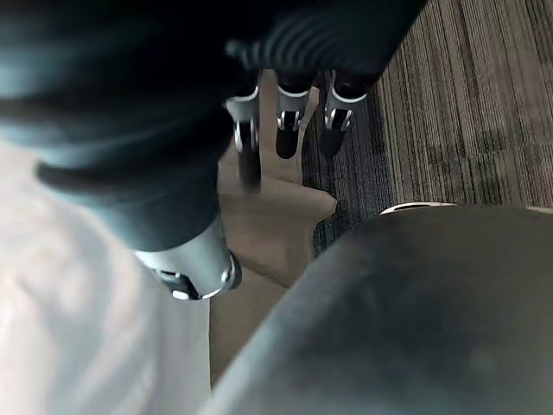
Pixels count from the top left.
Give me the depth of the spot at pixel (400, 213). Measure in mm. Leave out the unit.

127

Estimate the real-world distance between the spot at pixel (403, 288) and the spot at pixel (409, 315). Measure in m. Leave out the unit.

0.011

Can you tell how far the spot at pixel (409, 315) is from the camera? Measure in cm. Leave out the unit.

8.7

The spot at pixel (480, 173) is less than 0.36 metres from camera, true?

No.

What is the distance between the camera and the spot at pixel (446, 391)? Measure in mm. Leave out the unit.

68

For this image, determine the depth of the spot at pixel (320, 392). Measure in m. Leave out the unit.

0.075

